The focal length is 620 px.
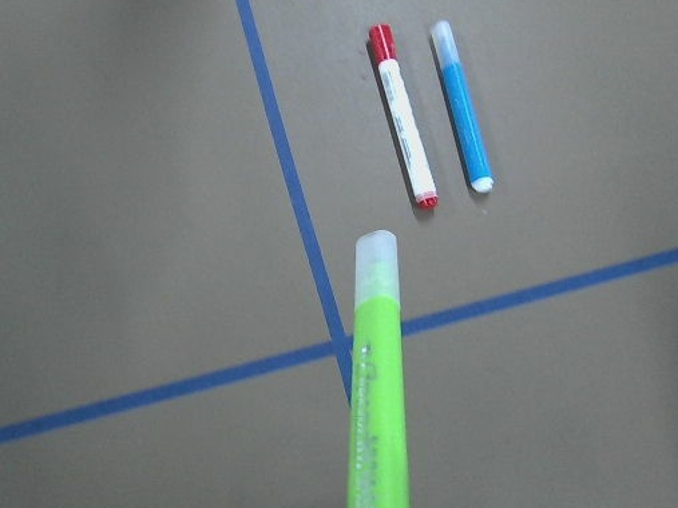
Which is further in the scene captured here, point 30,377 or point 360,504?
point 30,377

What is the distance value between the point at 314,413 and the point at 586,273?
20.8 cm

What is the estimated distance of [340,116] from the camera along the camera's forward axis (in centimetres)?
44.9

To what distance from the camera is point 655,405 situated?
409mm

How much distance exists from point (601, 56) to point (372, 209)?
0.701ft

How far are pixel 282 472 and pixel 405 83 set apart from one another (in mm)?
285

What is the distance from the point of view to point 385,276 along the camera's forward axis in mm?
207

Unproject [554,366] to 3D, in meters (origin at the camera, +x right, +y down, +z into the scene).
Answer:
(0.143, 0.075, 0.413)

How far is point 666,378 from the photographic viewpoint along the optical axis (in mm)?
415

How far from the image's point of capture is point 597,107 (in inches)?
18.11

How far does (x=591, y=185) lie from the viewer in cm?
44.4

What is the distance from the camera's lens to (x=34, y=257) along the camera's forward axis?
0.411 m

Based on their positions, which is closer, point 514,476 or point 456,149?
point 514,476

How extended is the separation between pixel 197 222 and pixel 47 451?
0.174 metres

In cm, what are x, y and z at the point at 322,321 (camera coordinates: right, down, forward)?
(-1.1, 4.5, 40.9)

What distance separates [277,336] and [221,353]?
1.50 inches

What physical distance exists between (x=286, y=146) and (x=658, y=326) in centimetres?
28.4

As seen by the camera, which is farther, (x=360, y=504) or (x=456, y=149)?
(x=456, y=149)

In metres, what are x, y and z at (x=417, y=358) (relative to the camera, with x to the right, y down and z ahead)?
(0.052, 0.070, 0.410)

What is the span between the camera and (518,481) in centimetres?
39.3

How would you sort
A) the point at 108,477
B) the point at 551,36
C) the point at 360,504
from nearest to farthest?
1. the point at 360,504
2. the point at 108,477
3. the point at 551,36

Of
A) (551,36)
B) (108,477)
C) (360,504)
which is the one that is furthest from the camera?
(551,36)

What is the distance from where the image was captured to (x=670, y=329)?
0.423m
